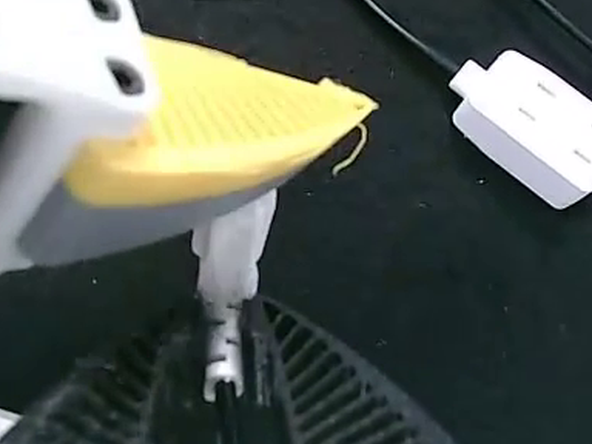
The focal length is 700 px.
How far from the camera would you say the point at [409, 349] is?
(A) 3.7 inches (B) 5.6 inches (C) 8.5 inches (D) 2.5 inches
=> C
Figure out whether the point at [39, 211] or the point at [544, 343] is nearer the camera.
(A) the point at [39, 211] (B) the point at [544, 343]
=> A
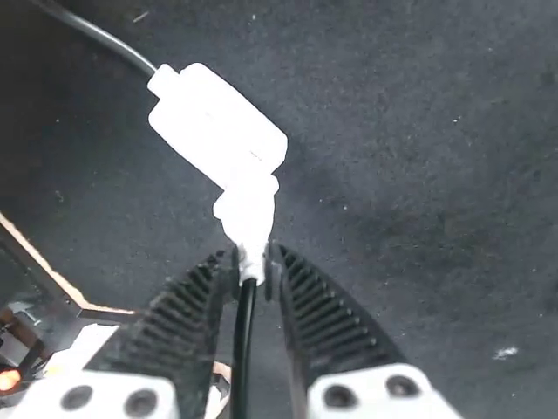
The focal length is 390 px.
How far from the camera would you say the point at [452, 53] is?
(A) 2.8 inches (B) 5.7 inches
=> B
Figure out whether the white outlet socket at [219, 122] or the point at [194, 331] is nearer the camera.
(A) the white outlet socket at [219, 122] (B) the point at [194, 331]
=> B
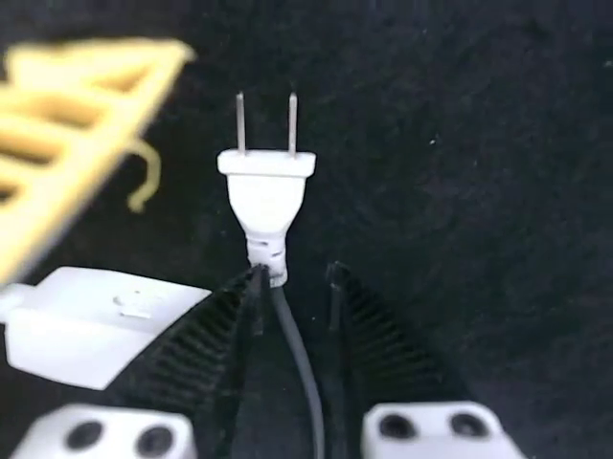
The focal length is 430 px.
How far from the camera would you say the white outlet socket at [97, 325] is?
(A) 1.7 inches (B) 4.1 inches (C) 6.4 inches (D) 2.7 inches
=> B
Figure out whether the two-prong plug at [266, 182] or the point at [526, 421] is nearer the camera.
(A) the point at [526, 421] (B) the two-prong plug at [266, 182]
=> B
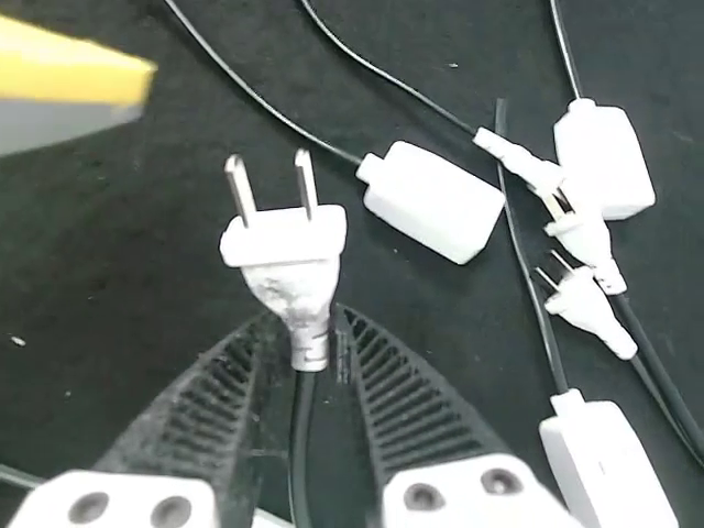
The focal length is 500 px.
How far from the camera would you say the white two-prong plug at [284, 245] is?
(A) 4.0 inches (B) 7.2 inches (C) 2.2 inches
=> A
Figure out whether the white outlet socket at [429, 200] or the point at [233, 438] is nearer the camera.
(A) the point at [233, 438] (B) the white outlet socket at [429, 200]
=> A
